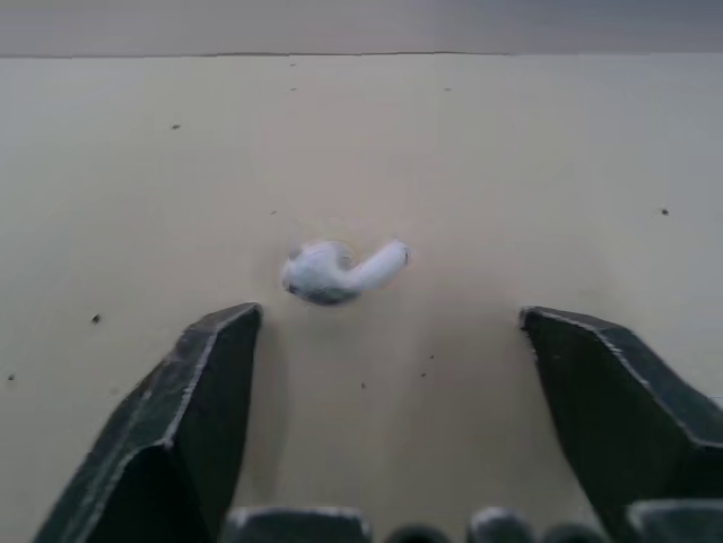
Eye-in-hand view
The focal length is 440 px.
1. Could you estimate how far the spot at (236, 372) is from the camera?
9cm
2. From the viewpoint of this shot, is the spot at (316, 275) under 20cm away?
Yes
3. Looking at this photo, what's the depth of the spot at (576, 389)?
8cm
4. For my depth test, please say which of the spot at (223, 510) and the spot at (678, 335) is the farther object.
The spot at (678, 335)
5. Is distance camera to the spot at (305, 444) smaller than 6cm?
No
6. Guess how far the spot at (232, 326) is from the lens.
9cm
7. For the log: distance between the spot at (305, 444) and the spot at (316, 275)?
4cm
